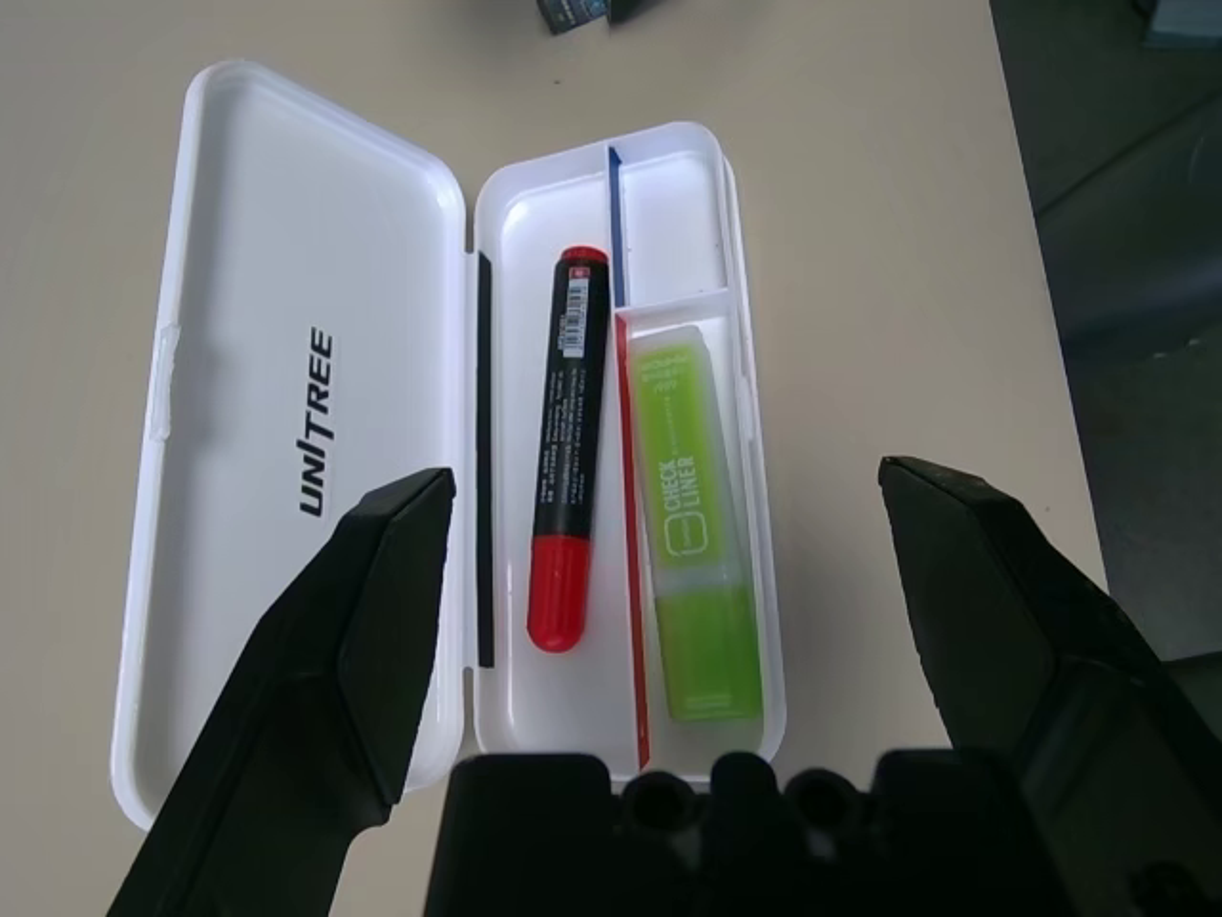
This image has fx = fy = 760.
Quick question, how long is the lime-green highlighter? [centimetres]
11.5 centimeters.
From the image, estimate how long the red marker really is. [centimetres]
12.6 centimeters.
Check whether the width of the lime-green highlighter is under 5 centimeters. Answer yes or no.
Yes.
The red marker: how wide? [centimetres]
1.7 centimeters.
